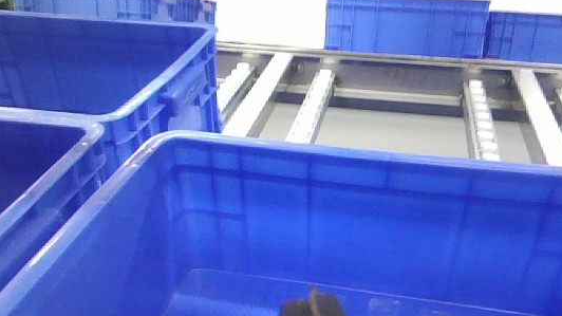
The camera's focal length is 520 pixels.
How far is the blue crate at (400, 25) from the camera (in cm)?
107.6
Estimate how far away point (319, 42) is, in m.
1.15
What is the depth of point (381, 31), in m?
1.10
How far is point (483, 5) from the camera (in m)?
1.05
